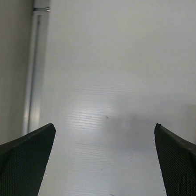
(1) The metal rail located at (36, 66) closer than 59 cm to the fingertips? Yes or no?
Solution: yes
